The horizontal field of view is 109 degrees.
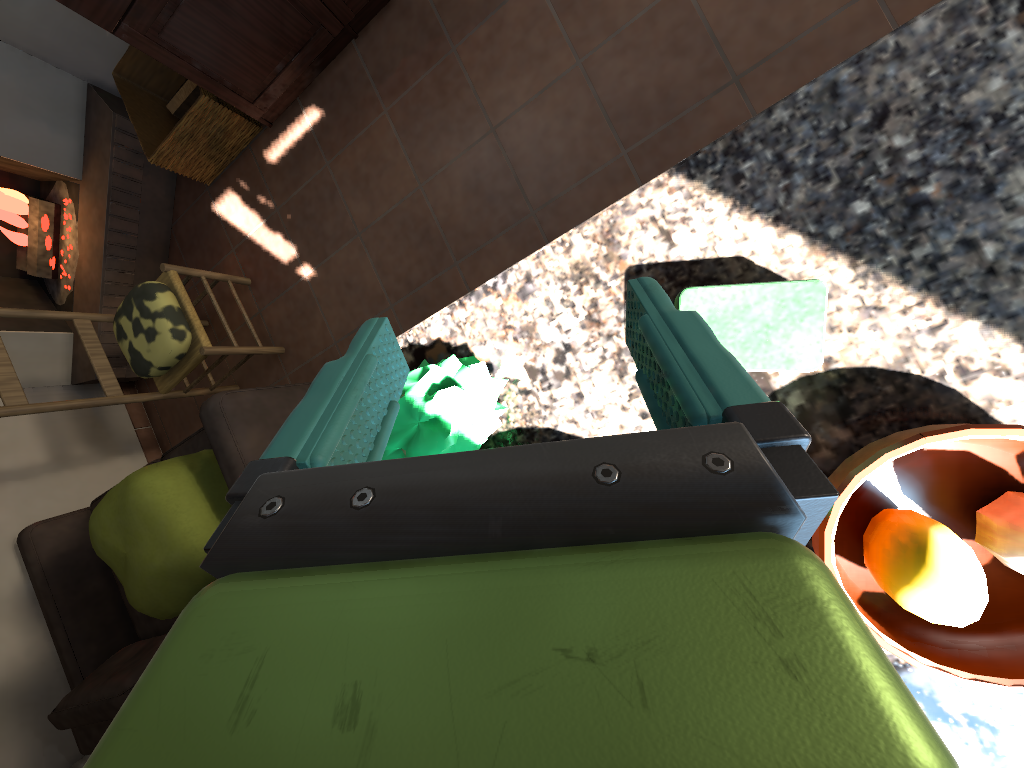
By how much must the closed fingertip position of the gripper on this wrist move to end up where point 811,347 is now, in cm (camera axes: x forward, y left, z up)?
(10.5, -21.2, 0.3)

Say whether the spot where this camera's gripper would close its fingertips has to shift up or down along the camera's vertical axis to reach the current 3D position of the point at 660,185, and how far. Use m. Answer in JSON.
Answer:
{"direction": "up", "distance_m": 0.144}

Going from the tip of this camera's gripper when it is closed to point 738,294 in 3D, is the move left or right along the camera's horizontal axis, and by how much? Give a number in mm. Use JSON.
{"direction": "right", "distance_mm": 168}

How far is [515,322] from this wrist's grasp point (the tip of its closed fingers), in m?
0.211

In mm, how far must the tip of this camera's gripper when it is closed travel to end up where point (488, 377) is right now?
200

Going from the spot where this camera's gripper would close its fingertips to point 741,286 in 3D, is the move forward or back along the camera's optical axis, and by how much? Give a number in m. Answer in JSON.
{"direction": "forward", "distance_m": 0.115}

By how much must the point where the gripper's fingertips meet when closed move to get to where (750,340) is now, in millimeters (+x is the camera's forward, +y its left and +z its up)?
(116, -177, 9)

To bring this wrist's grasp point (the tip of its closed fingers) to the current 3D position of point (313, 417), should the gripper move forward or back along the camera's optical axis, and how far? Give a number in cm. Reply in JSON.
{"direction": "back", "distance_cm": 5.0}

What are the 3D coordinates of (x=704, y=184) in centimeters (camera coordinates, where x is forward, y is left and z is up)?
(29.6, -15.6, 16.2)

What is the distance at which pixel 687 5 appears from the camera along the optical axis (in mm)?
1075

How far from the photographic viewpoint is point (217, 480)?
3.838 feet

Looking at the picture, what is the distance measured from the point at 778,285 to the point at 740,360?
57mm

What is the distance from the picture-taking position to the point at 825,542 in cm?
25.7

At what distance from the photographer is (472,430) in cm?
35.5

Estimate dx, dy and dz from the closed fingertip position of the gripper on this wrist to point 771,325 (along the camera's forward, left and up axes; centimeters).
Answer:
(11.1, -18.8, 1.9)

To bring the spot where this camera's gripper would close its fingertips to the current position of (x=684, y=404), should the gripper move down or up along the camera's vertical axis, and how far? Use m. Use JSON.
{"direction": "down", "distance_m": 0.028}

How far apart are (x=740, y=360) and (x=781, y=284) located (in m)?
0.059

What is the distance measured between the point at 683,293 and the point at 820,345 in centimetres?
9.7

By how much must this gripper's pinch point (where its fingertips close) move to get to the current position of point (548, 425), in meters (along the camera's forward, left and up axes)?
(0.206, -0.037, -0.064)

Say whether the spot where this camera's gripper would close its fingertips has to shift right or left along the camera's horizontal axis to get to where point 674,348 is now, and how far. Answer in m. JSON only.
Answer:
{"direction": "right", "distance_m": 0.046}
